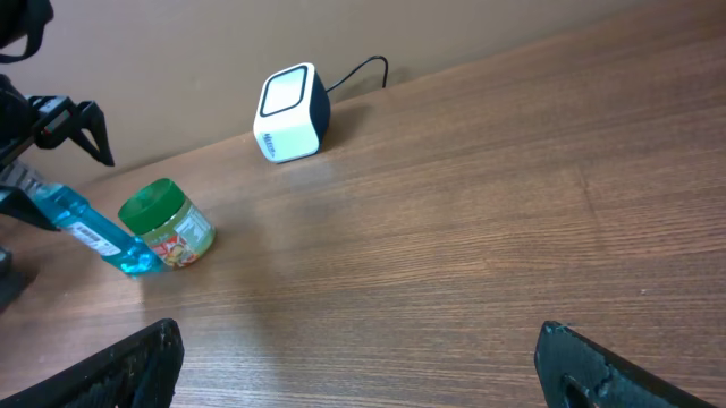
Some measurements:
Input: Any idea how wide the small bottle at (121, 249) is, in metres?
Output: 0.036 m
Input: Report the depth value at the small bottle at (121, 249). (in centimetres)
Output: 41.9 cm
